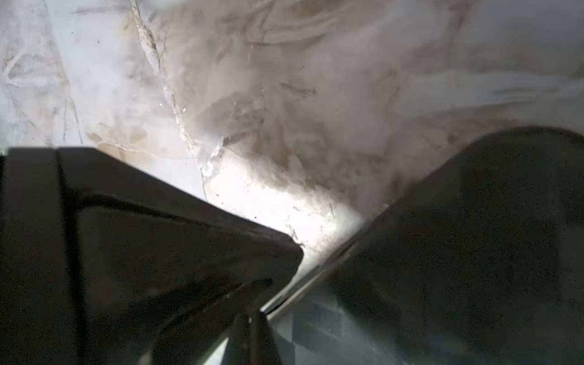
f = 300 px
Does the case located at x=504, y=262 or the spot at x=16, y=101 sit farther from the camera?
A. the case located at x=504, y=262
B. the spot at x=16, y=101

B

Does the spot at x=463, y=337 or the spot at x=94, y=83 sit farther from the camera?
A. the spot at x=463, y=337
B. the spot at x=94, y=83

B

Does the spot at x=223, y=190 or the spot at x=449, y=254 sit farther from the camera?
A. the spot at x=449, y=254
B. the spot at x=223, y=190

B

What distance is the spot at x=353, y=216 from the camera at?
A. 7 centimetres
B. 15 centimetres
C. 2 centimetres
D. 4 centimetres

B

How far is the spot at x=329, y=63 from me, looking through this camera?
A. 23 centimetres
B. 8 centimetres
C. 14 centimetres
D. 39 centimetres

C

